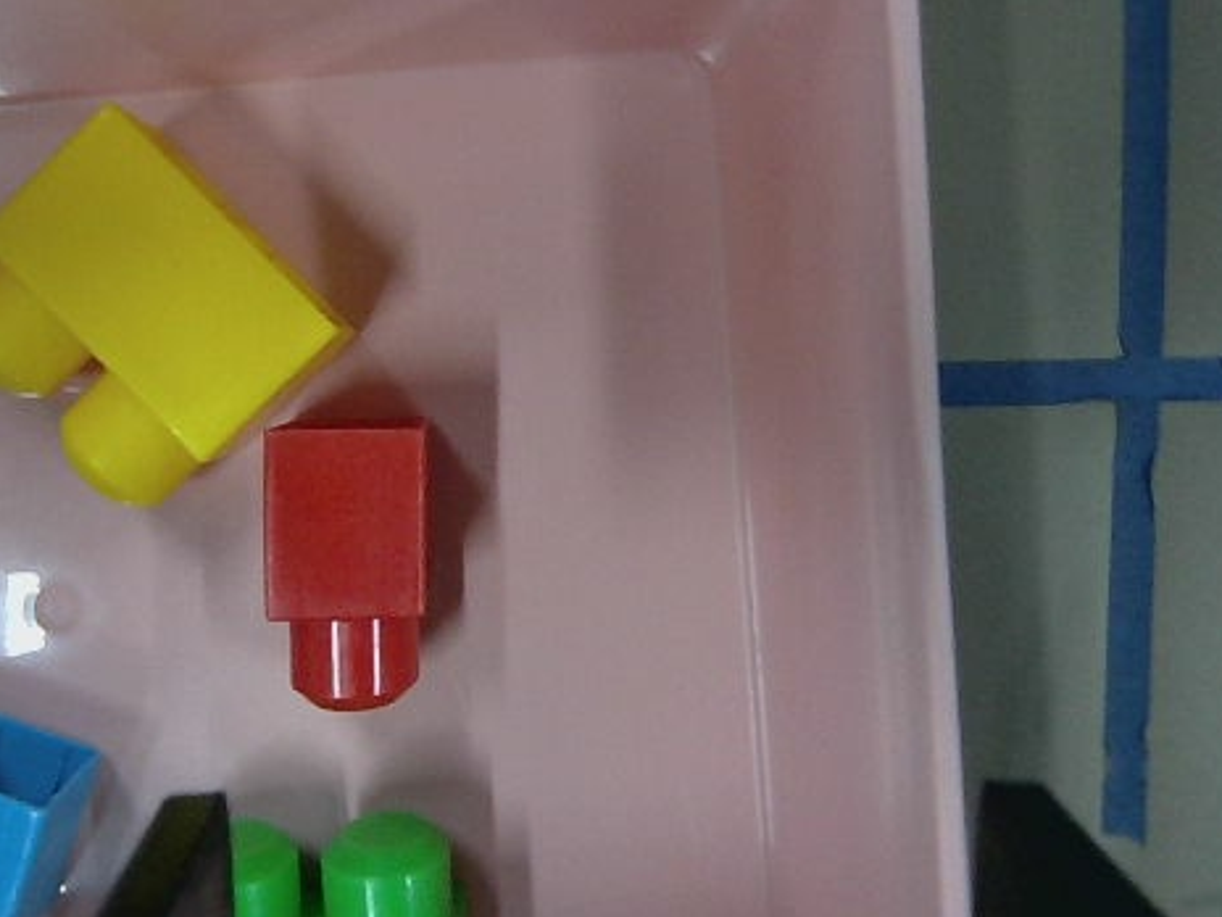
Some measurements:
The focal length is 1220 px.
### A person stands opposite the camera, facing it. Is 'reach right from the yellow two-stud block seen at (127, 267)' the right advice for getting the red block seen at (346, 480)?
no

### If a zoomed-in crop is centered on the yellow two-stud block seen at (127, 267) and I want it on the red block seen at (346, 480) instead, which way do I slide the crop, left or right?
right

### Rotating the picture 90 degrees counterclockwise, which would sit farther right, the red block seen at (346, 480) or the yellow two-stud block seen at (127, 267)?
the red block

